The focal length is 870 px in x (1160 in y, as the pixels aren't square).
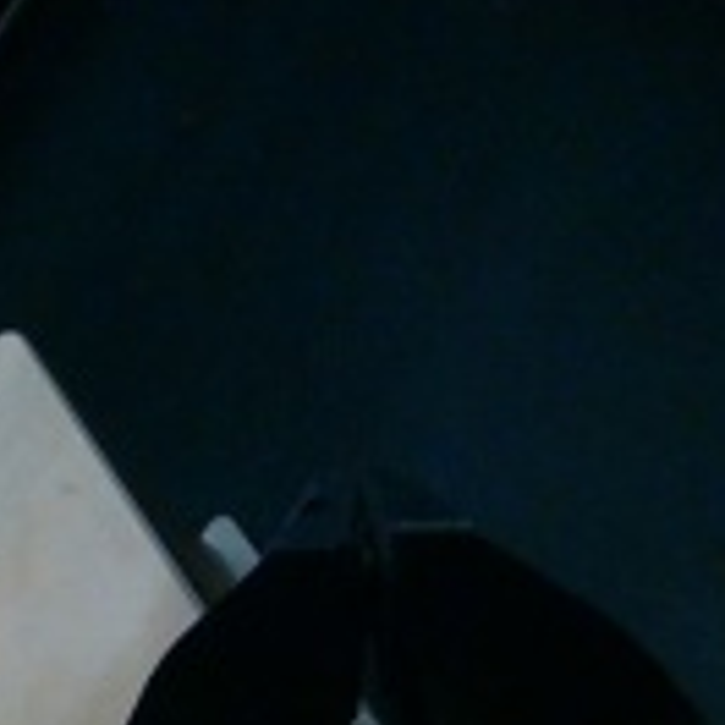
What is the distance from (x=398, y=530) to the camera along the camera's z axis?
0.117 meters

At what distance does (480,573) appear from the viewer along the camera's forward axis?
103 millimetres

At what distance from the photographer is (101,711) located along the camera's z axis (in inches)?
5.31

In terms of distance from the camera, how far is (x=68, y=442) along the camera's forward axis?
0.152m

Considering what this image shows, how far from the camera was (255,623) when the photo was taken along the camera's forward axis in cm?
9.3

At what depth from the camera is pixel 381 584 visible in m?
0.120

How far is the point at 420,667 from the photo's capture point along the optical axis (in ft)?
0.317

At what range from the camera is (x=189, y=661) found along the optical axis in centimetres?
8.5
